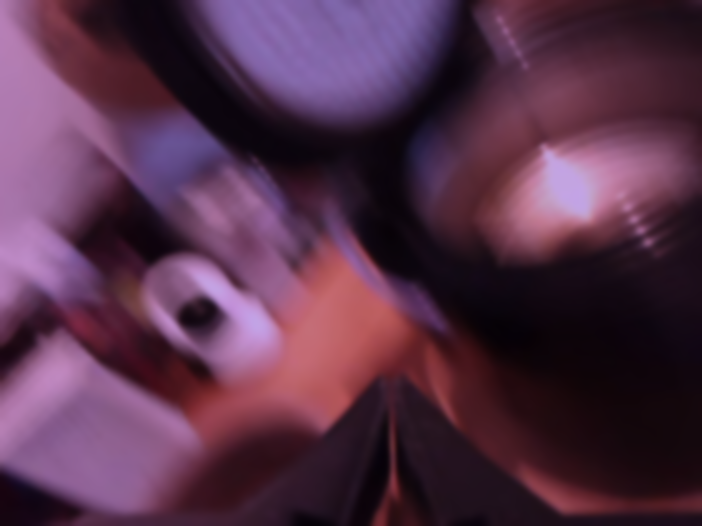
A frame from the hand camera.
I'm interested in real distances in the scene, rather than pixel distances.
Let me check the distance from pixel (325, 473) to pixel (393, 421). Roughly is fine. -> 3 cm
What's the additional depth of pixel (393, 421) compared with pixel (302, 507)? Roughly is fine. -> 3 cm
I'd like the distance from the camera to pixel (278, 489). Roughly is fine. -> 9 cm
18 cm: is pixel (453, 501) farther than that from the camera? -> nope
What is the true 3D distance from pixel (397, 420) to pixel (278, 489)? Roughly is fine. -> 3 cm
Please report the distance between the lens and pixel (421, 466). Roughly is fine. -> 9 cm
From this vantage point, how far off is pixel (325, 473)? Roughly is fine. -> 9 cm
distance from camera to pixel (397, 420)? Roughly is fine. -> 11 cm
